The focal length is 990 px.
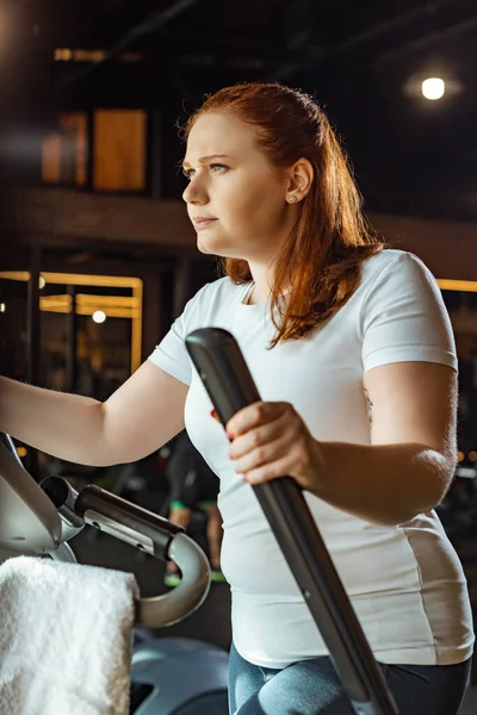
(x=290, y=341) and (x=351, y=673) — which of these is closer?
(x=351, y=673)

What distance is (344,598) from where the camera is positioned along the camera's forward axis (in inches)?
30.8

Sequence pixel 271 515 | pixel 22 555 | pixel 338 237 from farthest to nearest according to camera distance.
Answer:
1. pixel 338 237
2. pixel 22 555
3. pixel 271 515

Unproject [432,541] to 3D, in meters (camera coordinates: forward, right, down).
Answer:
(1.12, 0.22, 0.21)

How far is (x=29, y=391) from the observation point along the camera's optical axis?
1355 millimetres

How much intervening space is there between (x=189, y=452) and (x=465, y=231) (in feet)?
2.77

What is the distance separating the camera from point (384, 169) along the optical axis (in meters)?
2.32

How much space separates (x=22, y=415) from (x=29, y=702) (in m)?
0.46

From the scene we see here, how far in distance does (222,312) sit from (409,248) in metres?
1.02

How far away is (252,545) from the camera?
3.93 ft

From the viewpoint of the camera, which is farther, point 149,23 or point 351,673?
point 149,23

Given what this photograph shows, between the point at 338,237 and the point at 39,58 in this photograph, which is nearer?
the point at 338,237

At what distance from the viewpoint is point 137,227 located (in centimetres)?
243

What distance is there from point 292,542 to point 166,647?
1834mm

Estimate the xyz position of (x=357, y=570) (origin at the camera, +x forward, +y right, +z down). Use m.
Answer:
(1.13, 0.14, 0.24)

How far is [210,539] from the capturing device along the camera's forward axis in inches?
101

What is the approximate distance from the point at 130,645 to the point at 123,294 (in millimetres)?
1465

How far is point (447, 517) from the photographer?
101 inches

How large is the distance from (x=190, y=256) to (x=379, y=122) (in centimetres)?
54

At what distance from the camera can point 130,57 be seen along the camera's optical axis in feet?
8.41

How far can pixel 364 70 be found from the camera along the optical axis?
2.35 metres

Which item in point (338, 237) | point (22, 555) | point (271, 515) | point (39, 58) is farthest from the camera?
point (39, 58)

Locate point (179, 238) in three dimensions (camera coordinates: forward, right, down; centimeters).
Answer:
(235, -14, -28)
